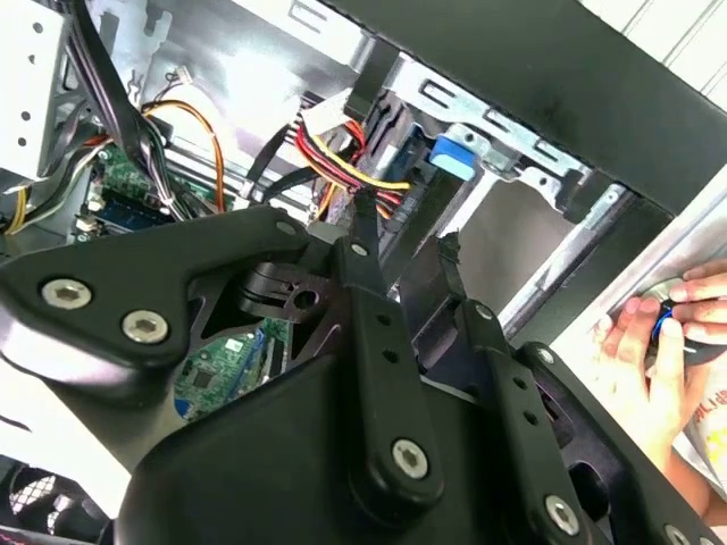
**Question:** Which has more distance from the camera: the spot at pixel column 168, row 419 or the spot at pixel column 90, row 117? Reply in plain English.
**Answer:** Comparing the spot at pixel column 90, row 117 with the spot at pixel column 168, row 419, the object at greater depth is the spot at pixel column 90, row 117.

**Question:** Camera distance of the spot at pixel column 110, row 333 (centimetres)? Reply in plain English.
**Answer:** In this image, the depth of the spot at pixel column 110, row 333 is roughly 6.3cm.

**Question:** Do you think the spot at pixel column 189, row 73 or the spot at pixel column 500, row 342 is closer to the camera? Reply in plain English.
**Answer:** When the spot at pixel column 189, row 73 and the spot at pixel column 500, row 342 are compared by distance to the camera, the closer is the spot at pixel column 500, row 342.

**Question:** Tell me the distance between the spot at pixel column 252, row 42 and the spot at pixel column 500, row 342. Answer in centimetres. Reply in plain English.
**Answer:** distance from the spot at pixel column 252, row 42 to the spot at pixel column 500, row 342 is roughly 26.0cm

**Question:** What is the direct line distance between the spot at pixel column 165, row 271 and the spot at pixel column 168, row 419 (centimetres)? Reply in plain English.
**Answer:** The Euclidean distance from the spot at pixel column 165, row 271 to the spot at pixel column 168, row 419 measures 2.5cm.

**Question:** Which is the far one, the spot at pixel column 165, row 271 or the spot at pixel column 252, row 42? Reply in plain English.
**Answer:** Given the spot at pixel column 165, row 271 and the spot at pixel column 252, row 42, the farther one from the lens is the spot at pixel column 252, row 42.

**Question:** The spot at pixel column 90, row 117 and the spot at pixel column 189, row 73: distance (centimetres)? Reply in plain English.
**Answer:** A string stretched from the spot at pixel column 90, row 117 to the spot at pixel column 189, row 73 would measure 6.7cm.

